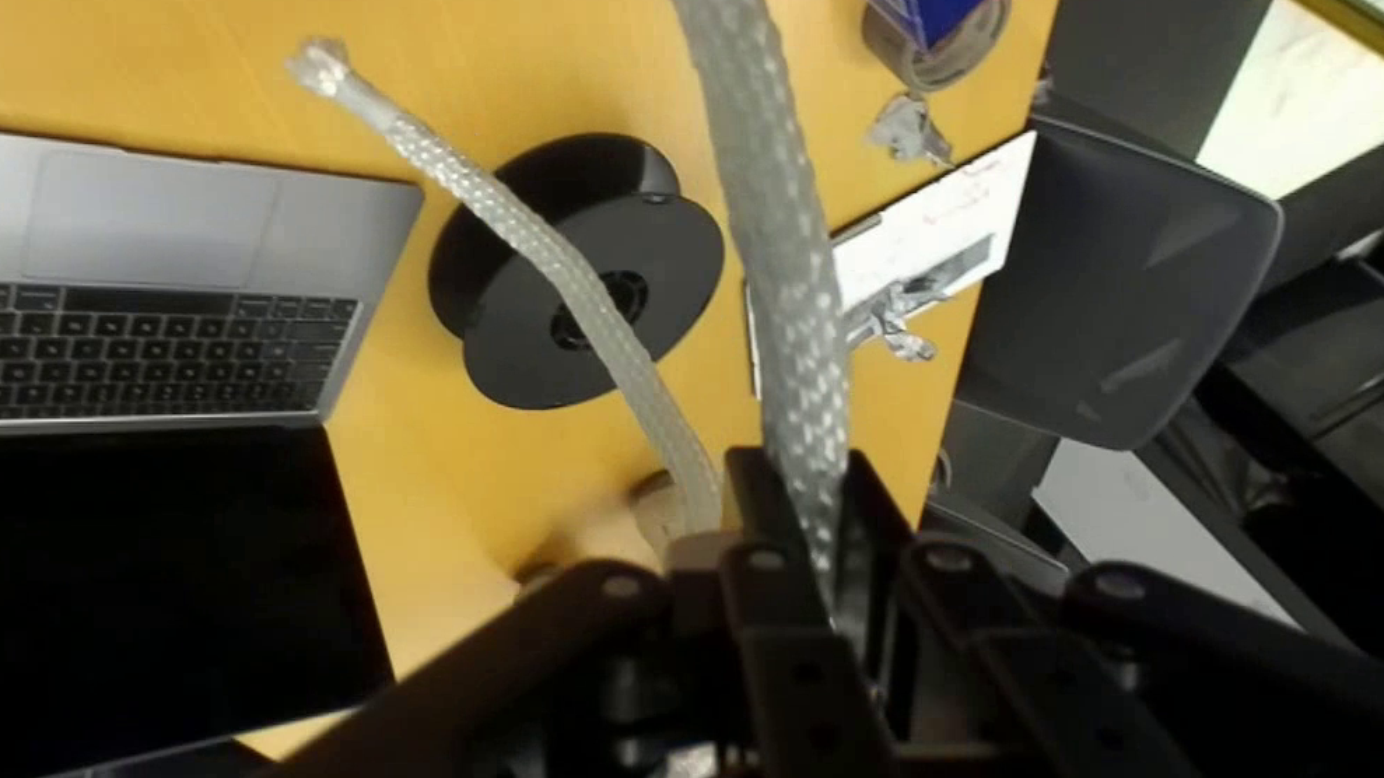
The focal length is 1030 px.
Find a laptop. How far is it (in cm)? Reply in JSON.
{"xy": [83, 538], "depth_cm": 60.8}
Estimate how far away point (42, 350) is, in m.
0.579
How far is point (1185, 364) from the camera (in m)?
1.080
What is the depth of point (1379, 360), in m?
4.611
